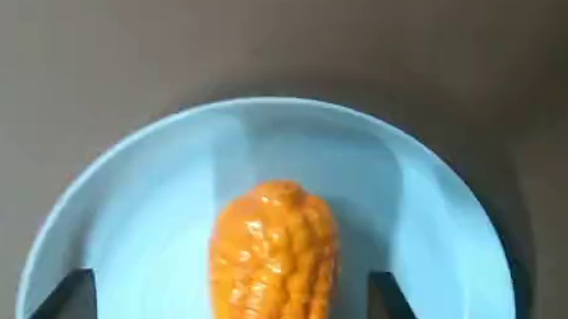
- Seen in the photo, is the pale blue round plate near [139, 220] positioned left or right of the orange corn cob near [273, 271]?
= left
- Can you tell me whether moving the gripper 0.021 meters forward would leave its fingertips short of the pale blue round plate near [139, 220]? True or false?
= True.
